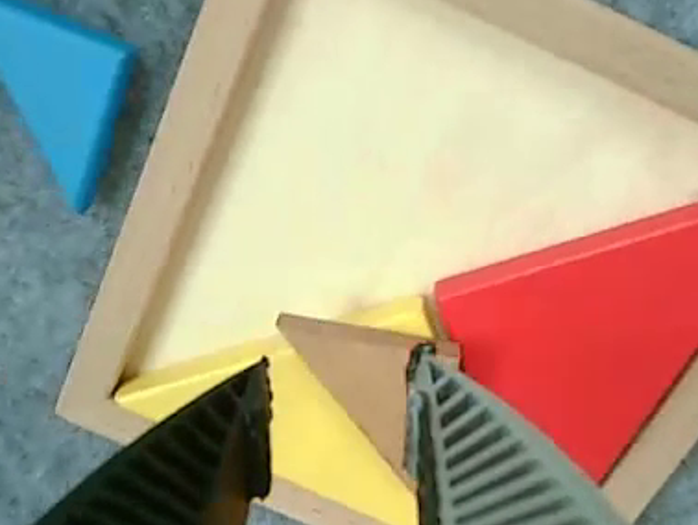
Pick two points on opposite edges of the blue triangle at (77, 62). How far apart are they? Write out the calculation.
Actual span ≈ 2.3 cm
Endpoints: (12, 99), (116, 41)
Apparent span = √((116 − 12)² + (99 − 41)²) = 119 px
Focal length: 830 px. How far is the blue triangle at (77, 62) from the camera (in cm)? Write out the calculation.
Distance from the camera = focal length × actual span ÷ apparent span = 830 × 2.3 ÷ 119 = 16.0 cm
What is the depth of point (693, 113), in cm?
14.5
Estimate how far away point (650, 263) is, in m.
0.15
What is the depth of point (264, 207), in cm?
16.6
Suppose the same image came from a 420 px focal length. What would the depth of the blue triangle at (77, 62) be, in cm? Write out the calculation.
Distance from the camera = focal length × actual span ÷ apparent span = 420 × 2.3 ÷ 119 = 8.1 cm
